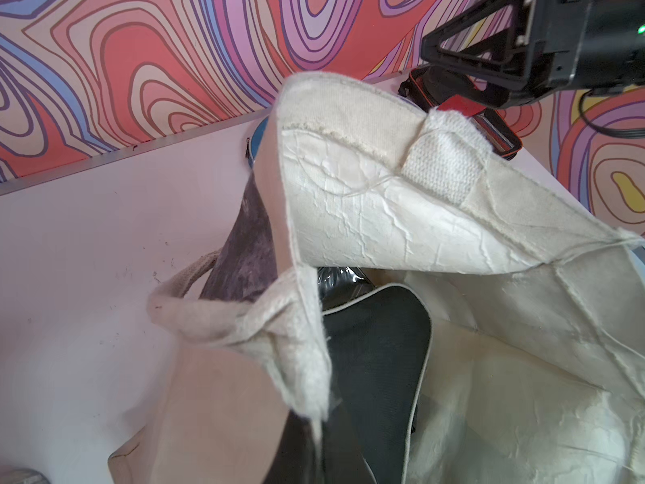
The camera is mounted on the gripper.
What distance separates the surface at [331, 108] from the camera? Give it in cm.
About 15cm.
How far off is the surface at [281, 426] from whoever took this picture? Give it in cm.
The depth is 11cm.
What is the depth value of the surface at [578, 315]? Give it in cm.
21cm from the camera.
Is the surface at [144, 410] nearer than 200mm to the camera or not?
no
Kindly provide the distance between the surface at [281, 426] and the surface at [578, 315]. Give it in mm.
Best guess: 231mm.
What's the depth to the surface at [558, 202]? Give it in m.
Approximately 0.18m.
